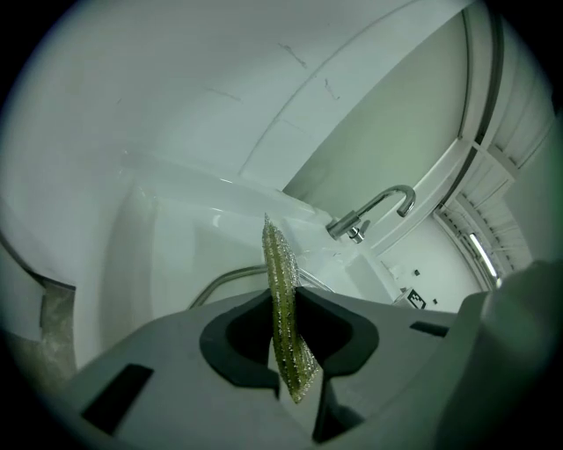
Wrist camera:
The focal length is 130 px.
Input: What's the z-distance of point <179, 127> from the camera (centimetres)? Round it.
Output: 12 centimetres
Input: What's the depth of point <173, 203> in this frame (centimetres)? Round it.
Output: 15 centimetres
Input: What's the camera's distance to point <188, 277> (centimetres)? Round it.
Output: 11 centimetres
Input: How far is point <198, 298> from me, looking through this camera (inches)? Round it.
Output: 4 inches
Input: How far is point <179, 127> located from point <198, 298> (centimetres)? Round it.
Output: 20 centimetres
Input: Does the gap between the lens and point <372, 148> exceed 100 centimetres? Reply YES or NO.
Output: NO
